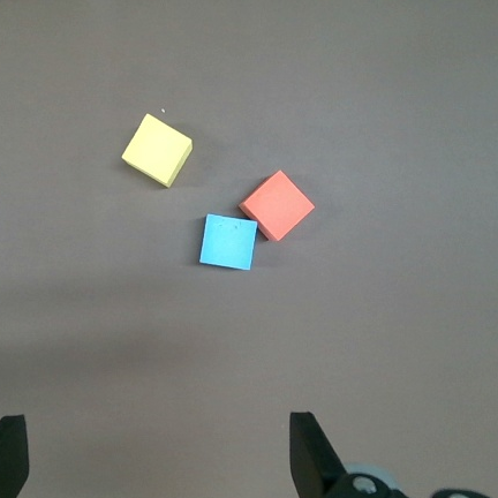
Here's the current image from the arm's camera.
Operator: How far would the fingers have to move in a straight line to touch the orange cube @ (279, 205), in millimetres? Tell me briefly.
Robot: I estimate 401 mm.
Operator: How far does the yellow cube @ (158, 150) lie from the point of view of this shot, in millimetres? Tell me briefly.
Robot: About 523 mm.
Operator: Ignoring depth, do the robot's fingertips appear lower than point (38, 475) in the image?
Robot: No.
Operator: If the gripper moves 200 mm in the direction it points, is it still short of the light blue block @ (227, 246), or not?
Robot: Yes.
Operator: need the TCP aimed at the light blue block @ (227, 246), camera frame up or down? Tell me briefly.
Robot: The gripper should go up.
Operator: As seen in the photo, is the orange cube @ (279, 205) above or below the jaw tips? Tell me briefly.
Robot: The orange cube @ (279, 205) appears above the jaw tips in the photo.
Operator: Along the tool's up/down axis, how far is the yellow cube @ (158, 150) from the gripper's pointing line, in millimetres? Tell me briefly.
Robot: Shift 144 mm up to line up.
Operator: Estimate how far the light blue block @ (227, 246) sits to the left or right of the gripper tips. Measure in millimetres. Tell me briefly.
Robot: It's 61 mm to the right.
